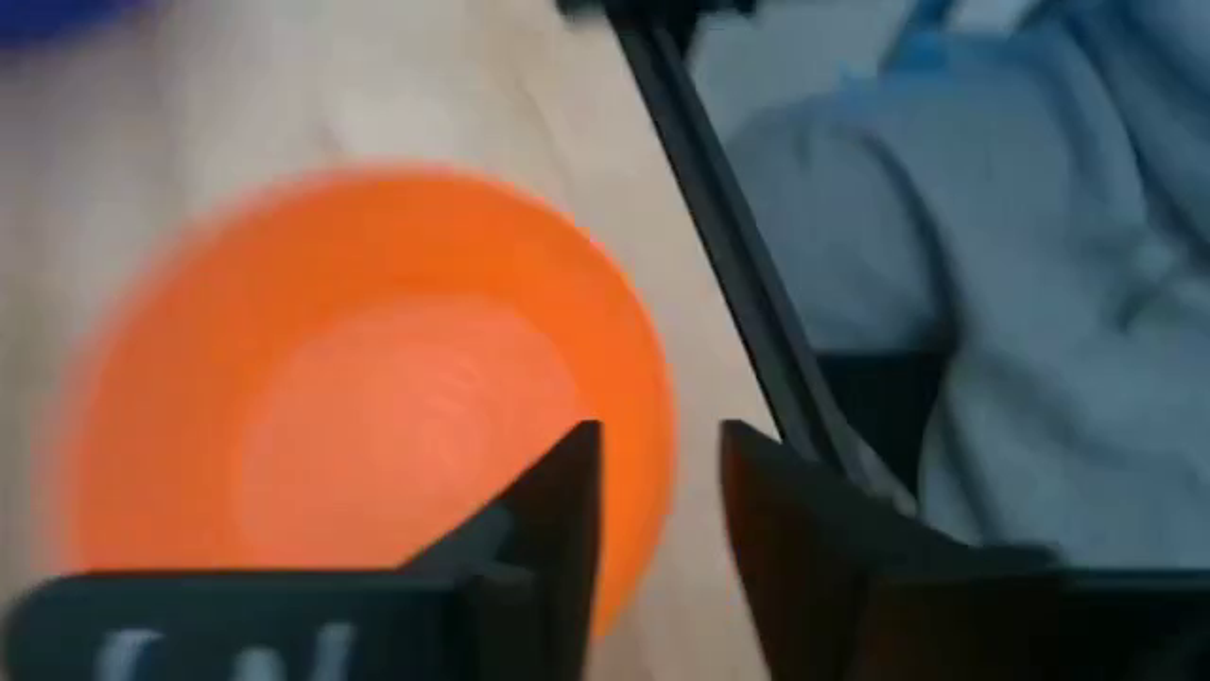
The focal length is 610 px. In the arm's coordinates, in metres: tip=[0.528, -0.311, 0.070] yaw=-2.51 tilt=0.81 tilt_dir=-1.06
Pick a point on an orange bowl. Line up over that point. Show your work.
Orange bowl: pixel (360, 379)
Where the gripper would land: (634, 497)
Offset right in the picture ≈ -0.067 m
Offset up in the picture ≈ 0.028 m
Picture right, in the arm's axes = (cos(yaw), sin(yaw)) = (cos(-2.51), sin(-2.51)) = (-0.807, -0.590)
Picture up, in the arm's axes = (-sin(yaw), cos(yaw)) = (0.590, -0.807)
Move = offset right × picture right + offset up × picture up = -0.067 × (-0.807, -0.590) + 0.028 × (0.590, -0.807) = (0.071, 0.017) m
Target = tip + move = (0.528, -0.311) + (0.071, 0.017) = (0.599, -0.294) m
Length of the move = √(0.071² + 0.017²) = 0.073 m
Lined up already (within 0.02 m)? 0.073 ≥ 0.02, so no
